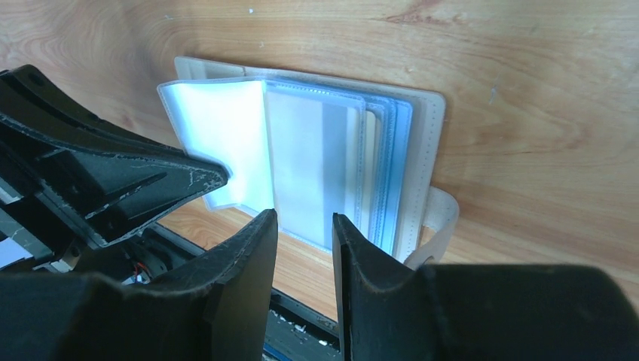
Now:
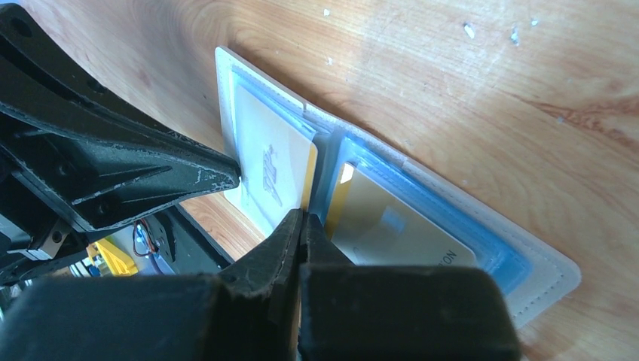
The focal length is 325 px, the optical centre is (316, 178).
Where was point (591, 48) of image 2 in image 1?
out of view
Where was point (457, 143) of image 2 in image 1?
[354, 66]
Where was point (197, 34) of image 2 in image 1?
[165, 64]
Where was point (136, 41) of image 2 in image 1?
[116, 91]
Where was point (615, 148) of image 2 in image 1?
[432, 28]
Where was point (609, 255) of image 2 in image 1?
[461, 101]
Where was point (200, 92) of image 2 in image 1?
hidden
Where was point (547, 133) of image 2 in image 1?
[397, 35]
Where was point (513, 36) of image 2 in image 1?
out of view
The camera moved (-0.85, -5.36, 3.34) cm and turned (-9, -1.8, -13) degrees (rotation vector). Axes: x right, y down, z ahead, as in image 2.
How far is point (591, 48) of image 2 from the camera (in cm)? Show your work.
Same point in image 1: out of view, so can't triangulate
Estimated depth ≈ 6.8 cm
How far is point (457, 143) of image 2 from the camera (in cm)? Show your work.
Same point in image 1: (354, 66)
Lens distortion: small
With the camera's turn undone = (354, 66) rotated by (9, 1.8, 13) degrees = (399, 19)
Shift in y = 19 − 143 = -124 px
Pixels from centre = 19 − 178 = -159 px
Depth = (focal length × move down − pixels from centre × move ahead) / shift = (325 × (-5.36) − (-159) × 3.34) / (-124) = (-1742 − (-531.06)) / (-124) = -1210.94 / (-124) = 9.8 cm
